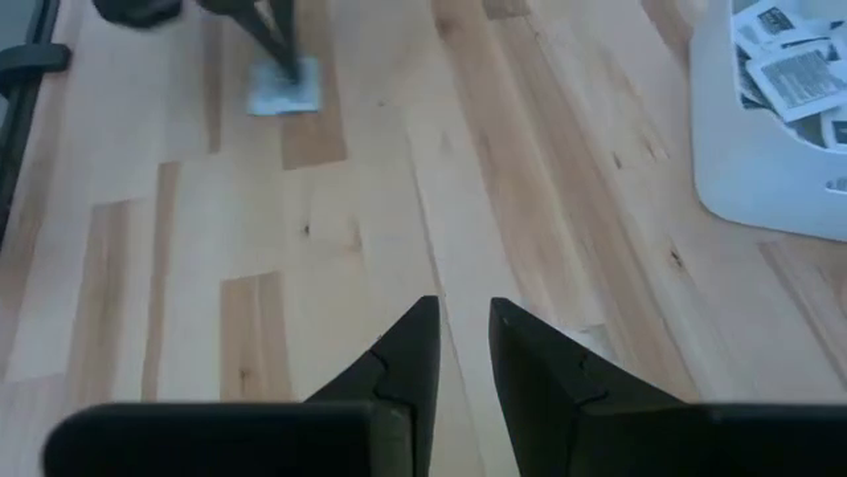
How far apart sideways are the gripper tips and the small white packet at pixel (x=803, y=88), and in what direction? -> 9.5 in right
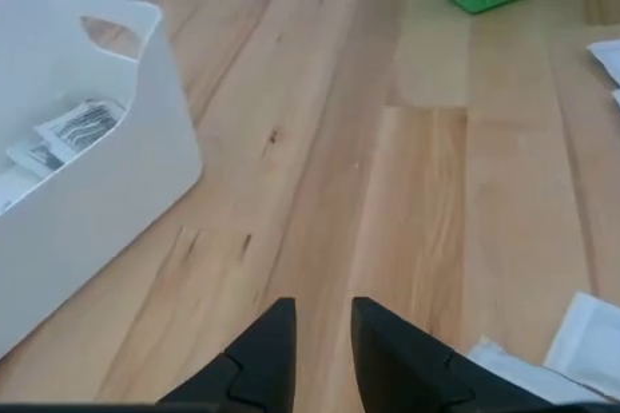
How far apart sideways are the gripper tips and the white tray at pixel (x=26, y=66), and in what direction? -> 6.8 in left
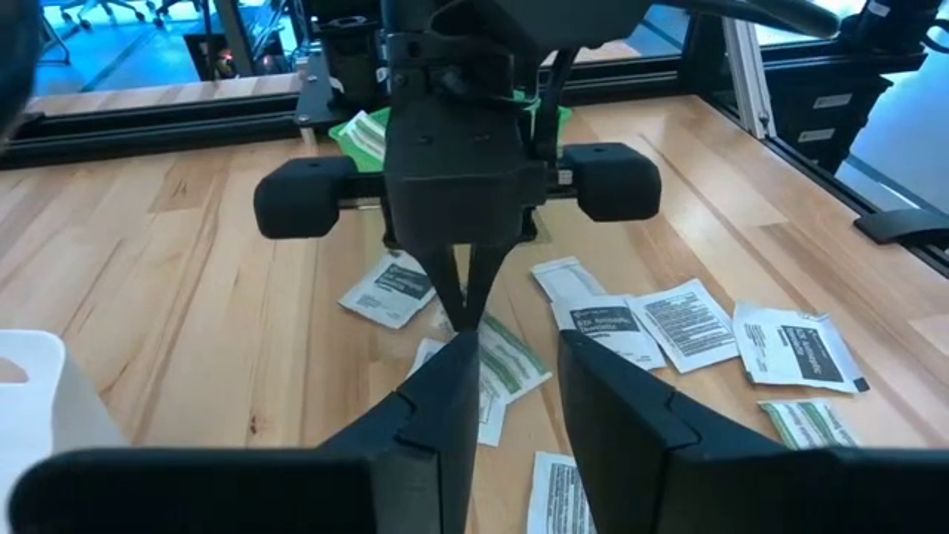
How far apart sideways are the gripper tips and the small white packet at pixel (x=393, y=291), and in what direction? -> 2.6 in left
